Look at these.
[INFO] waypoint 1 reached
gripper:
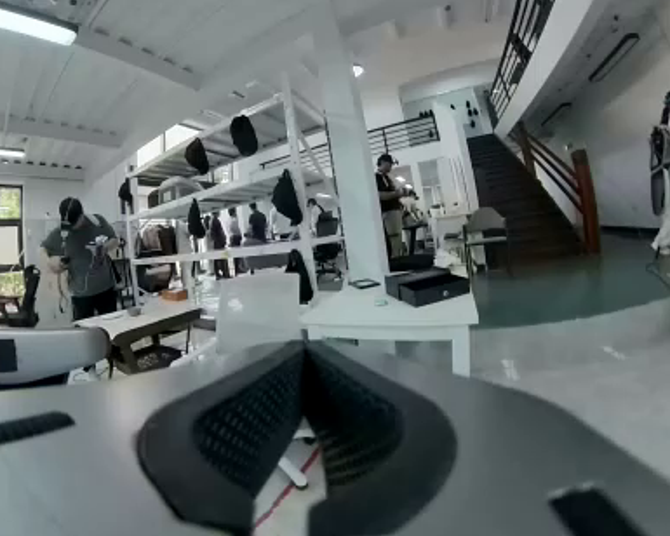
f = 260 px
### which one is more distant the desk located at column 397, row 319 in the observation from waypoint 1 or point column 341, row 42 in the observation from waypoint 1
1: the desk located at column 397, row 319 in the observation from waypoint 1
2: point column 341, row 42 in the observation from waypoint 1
2

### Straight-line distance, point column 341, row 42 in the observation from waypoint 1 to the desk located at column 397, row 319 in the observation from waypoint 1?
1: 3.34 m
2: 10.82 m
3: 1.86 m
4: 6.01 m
3

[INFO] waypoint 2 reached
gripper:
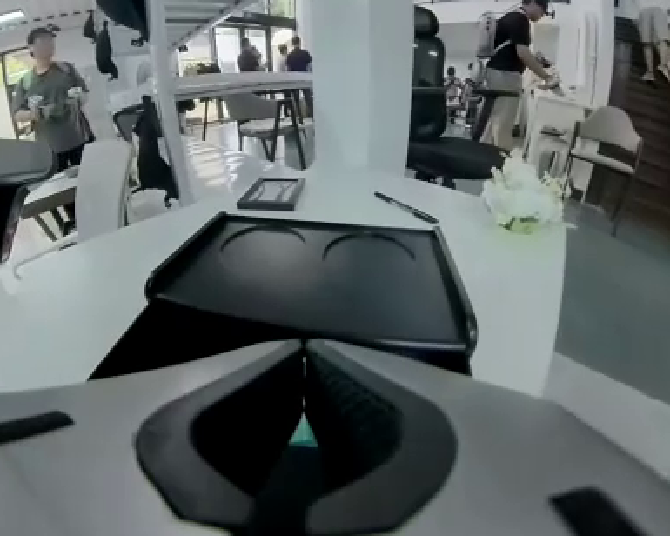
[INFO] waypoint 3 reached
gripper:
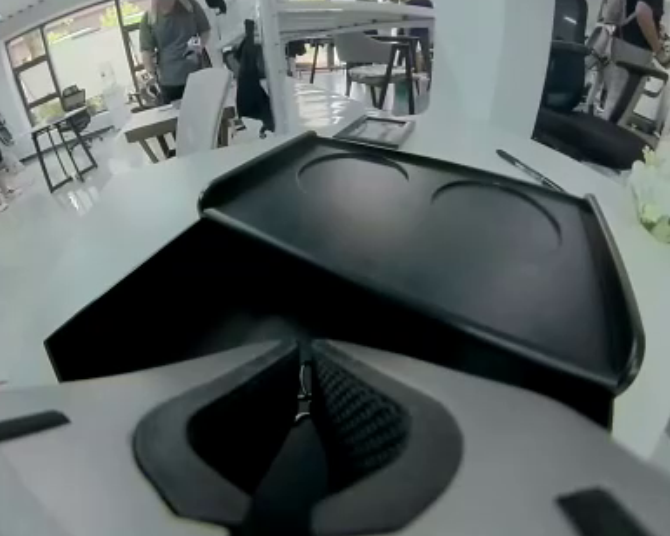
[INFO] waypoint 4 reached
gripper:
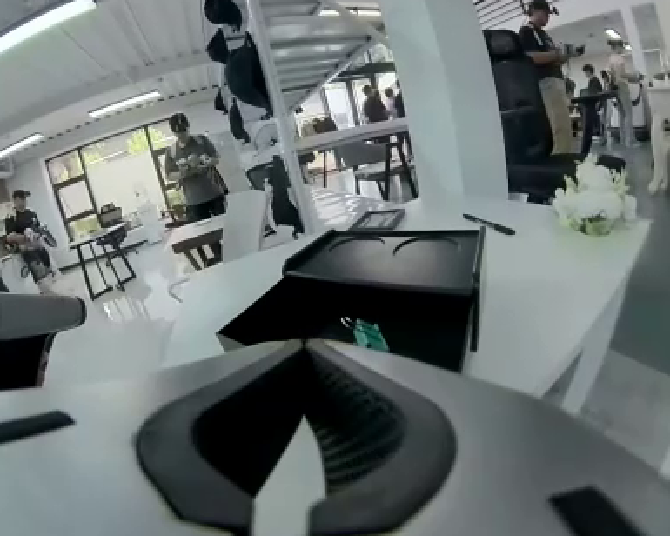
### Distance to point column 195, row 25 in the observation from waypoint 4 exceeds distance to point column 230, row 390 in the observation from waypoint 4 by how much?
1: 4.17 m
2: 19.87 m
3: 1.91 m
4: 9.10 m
3

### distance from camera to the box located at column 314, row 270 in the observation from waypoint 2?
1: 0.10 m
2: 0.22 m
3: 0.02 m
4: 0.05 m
2

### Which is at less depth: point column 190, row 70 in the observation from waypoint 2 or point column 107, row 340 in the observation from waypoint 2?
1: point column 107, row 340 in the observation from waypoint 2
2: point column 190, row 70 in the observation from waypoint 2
1

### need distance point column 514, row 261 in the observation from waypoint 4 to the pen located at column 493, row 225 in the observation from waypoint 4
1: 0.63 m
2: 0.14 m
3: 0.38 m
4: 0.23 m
2

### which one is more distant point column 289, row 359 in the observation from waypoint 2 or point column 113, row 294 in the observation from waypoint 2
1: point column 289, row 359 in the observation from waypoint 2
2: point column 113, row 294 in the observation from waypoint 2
2

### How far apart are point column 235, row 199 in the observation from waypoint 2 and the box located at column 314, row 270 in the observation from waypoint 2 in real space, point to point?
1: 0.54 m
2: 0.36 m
2

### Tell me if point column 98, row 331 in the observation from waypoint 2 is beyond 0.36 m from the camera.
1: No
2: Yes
1

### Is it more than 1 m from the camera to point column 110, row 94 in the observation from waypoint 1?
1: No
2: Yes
2

